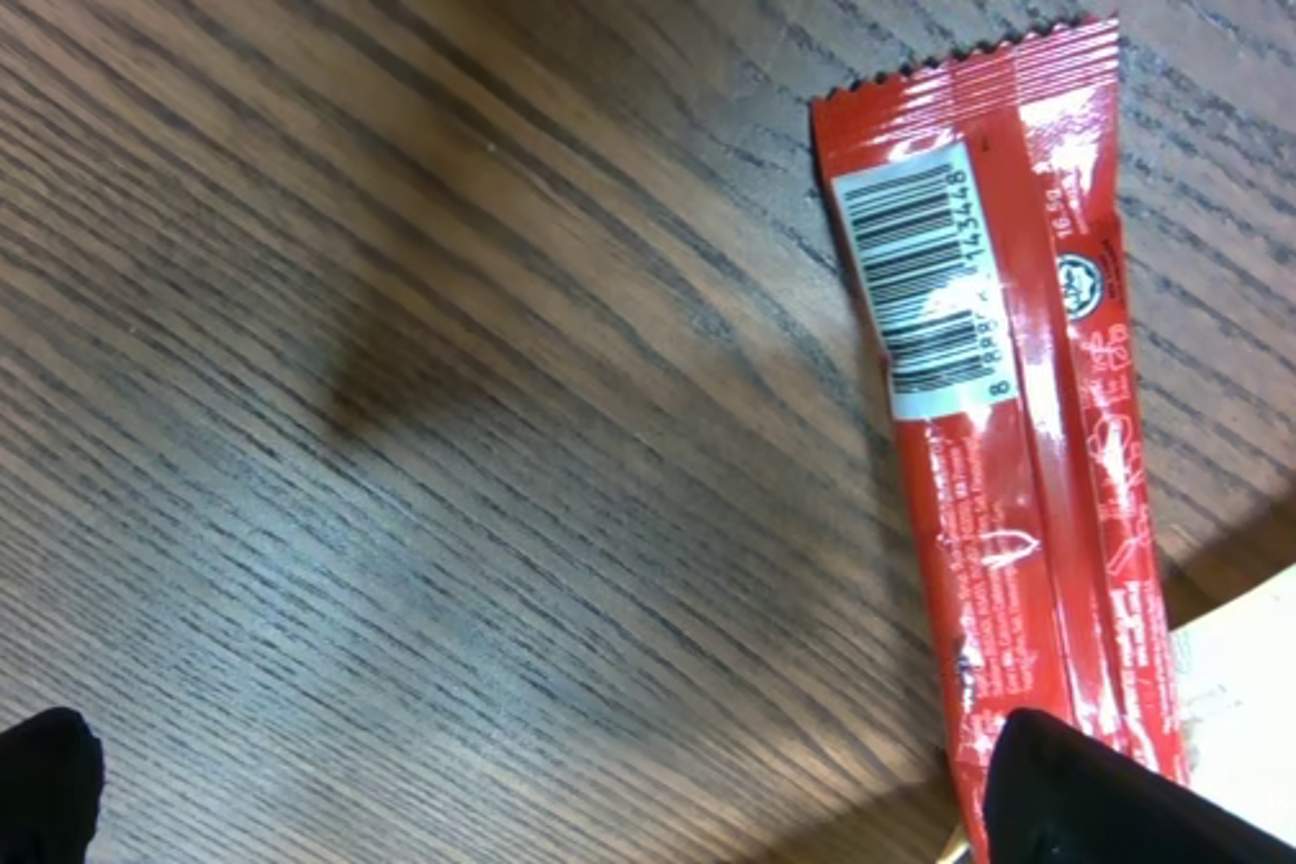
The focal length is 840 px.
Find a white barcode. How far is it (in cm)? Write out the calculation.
Position in the image: (919, 235)
Edge pixels: (898, 162), (963, 410)
Apparent size = sqrt((963 - 898)**2 + (410 - 162)**2) = 256 px
Real size ~ 3.3 cm
Distance from the camera = focal length * real size / apparent size = 840 * 3.3 / 256 = 10.8 cm
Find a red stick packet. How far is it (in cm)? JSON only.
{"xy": [970, 153], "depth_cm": 10.1}
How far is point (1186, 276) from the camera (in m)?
0.11
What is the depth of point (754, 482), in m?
0.12
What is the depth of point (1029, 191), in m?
0.10
